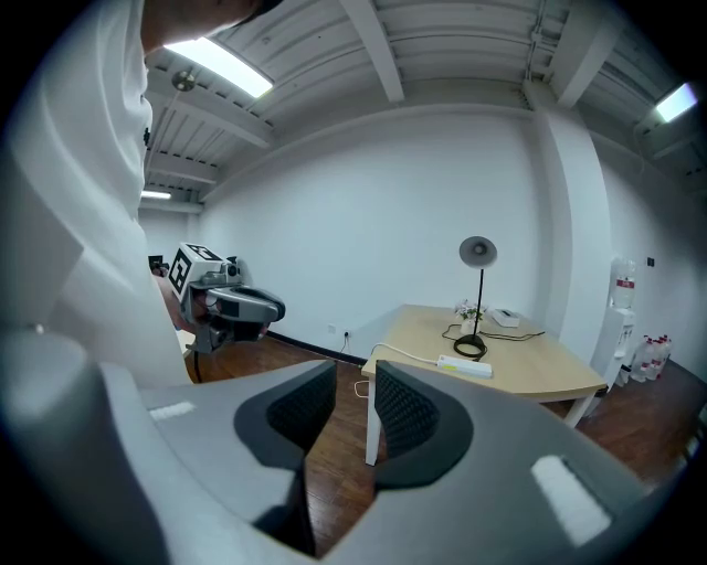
What's the depth to point <401, 240>?
1.3m, roughly.
What's the depth to point <355, 329>?
1.6m, roughly.
What's the depth to point <341, 263>?
1.6m, roughly.
What's the depth to point <253, 279>?
2.2m, roughly.
What's the depth to point <422, 308>?
1.3m, roughly.
What's the depth to point <312, 351>?
1.9m, roughly.
Tell me if point <397, 386> is nearer to the camera than 0.2m. Answer yes or no.
Yes
